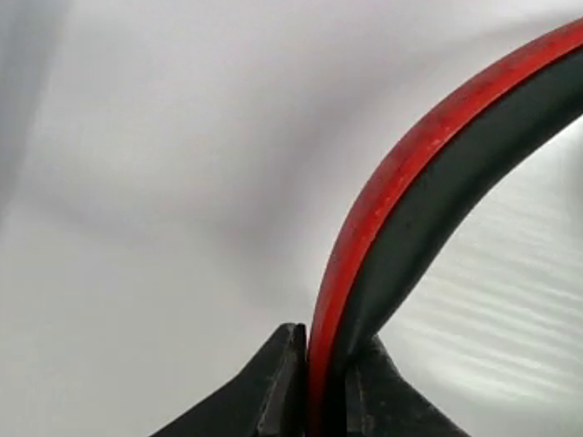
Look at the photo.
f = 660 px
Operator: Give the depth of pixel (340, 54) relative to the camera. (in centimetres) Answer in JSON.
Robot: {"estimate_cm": 16.5}
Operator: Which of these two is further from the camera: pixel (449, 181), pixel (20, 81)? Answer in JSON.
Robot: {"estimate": "pixel (20, 81)"}
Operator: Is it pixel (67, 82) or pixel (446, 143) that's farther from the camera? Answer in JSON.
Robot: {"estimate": "pixel (67, 82)"}
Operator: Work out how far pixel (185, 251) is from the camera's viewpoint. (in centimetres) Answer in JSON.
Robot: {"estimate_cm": 17.6}
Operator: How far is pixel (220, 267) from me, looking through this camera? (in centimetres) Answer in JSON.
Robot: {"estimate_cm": 17.6}
